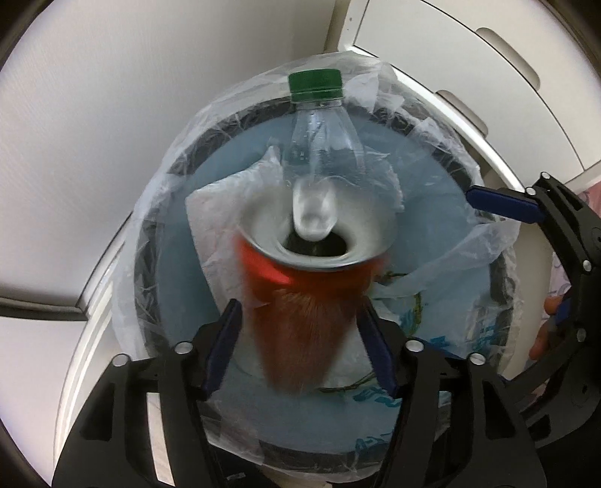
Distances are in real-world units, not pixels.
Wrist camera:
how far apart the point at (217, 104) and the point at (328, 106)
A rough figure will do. 67mm.
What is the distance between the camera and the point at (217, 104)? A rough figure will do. 117mm.
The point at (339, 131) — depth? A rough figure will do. 125mm.
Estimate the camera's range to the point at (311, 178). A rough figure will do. 138mm.
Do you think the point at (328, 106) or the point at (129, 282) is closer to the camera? The point at (129, 282).
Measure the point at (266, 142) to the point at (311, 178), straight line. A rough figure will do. 41mm.
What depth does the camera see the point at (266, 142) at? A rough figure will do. 144mm.
